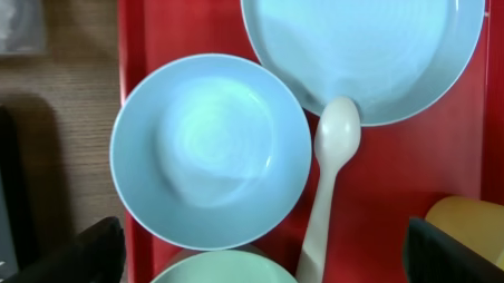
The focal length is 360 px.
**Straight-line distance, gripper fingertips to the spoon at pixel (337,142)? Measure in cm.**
16.3 centimeters

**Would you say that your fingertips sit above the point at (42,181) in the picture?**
no

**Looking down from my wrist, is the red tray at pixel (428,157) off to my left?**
no

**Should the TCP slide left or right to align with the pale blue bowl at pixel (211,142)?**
left

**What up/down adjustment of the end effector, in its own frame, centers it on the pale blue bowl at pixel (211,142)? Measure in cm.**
6.4 centimeters down

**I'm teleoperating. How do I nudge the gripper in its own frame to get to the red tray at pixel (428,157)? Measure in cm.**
13.3 centimeters right; 9.4 centimeters down; 17.7 centimeters forward

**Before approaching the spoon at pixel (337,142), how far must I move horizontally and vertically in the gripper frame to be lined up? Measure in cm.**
4.9 centimeters right; 5.9 centimeters down

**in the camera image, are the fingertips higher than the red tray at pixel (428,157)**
no

